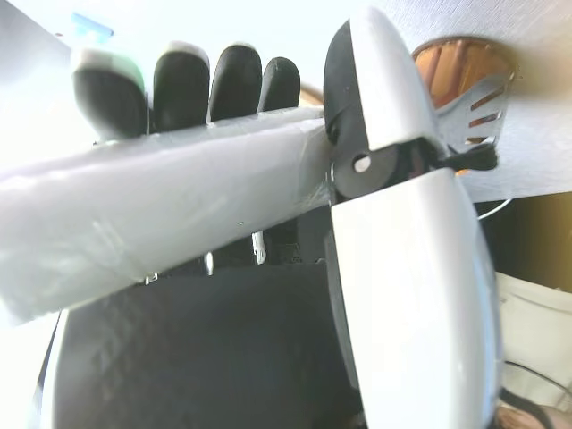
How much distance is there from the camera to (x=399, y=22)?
0.495ft

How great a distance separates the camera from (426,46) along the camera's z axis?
159 millimetres

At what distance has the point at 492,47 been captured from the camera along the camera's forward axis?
14.4cm

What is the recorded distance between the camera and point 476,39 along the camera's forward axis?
0.144m

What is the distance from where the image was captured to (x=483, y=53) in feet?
0.474

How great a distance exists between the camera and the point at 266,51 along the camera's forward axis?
0.224 meters

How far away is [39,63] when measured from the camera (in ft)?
0.906

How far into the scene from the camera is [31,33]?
255mm

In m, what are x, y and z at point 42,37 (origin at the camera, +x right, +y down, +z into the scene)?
(-0.243, -0.182, 0.264)

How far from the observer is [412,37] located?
6.22 inches
